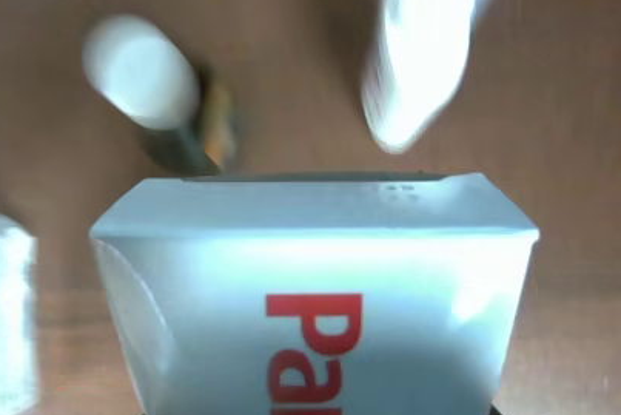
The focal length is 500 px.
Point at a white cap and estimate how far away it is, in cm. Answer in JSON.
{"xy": [137, 68], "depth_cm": 17.1}
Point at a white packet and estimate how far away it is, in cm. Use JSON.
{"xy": [315, 296], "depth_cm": 5.8}
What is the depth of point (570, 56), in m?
0.278
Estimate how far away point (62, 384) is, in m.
0.279
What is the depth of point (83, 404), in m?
0.278
